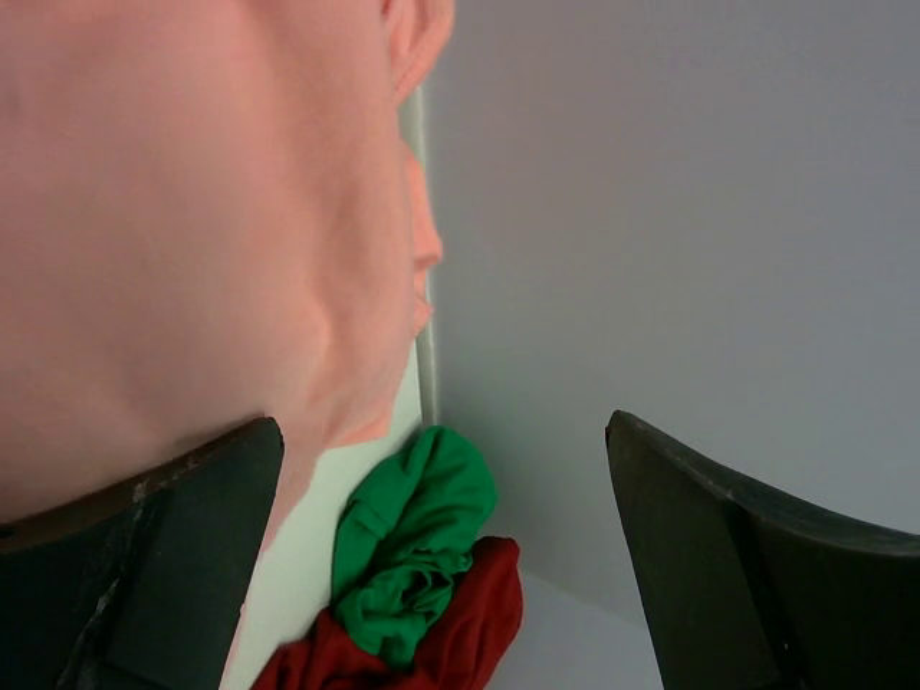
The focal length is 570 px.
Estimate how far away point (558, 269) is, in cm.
32.1
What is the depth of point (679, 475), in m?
0.100
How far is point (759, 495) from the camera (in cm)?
8.9
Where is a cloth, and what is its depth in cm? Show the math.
Pixel: (410, 523)
Edges: (352, 636), (462, 437)
Apparent size = √((462 - 352)² + (636 - 437)²) = 227 px
Physical size ≈ 15.3 cm
Depth = focal length · physical size / apparent size = 570 · 15.3 / 227 = 38.4 cm
